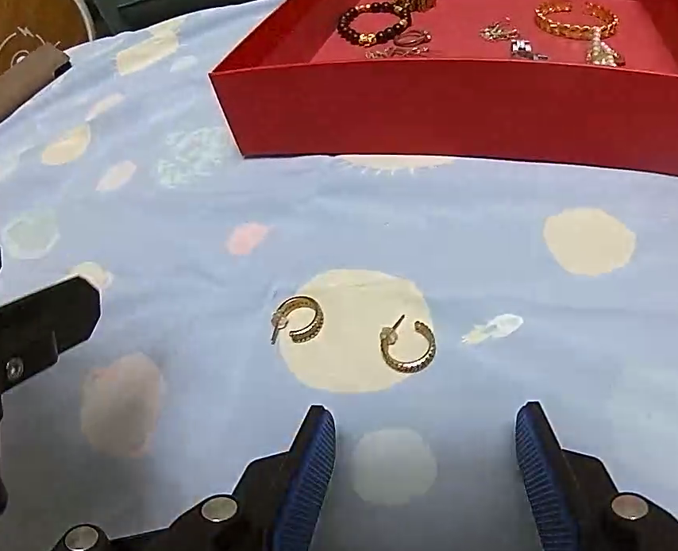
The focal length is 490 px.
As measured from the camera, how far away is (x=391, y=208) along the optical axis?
195 millimetres

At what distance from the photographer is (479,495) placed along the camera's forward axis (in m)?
0.119

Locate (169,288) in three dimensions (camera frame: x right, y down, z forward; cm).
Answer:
(-7.2, 0.5, 19.8)

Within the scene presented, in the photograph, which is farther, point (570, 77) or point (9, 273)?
point (9, 273)

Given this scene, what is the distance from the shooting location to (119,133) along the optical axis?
0.308 metres

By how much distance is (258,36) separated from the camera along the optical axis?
0.778 ft

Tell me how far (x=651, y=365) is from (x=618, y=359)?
11mm

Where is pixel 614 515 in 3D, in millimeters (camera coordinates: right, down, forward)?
(45, 41, 66)

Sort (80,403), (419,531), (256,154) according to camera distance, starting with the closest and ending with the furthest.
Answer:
1. (419,531)
2. (80,403)
3. (256,154)

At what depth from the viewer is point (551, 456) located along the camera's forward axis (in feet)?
0.295

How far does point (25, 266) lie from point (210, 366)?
0.524 ft

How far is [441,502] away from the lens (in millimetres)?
120

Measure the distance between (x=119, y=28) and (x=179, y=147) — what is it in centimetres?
118.2

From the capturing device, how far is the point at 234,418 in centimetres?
15.3

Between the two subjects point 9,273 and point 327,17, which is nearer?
point 9,273

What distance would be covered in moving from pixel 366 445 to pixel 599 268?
10.0 centimetres

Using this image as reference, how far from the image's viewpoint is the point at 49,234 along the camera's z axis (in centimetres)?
25.3

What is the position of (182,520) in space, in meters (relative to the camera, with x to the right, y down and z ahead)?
(-0.029, 0.042, 0.076)

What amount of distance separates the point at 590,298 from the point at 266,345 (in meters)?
0.112

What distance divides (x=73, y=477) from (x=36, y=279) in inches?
4.92

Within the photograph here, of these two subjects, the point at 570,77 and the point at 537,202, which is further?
the point at 537,202

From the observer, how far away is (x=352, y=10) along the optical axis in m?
0.334

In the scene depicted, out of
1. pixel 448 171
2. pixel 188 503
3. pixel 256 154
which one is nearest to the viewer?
pixel 188 503
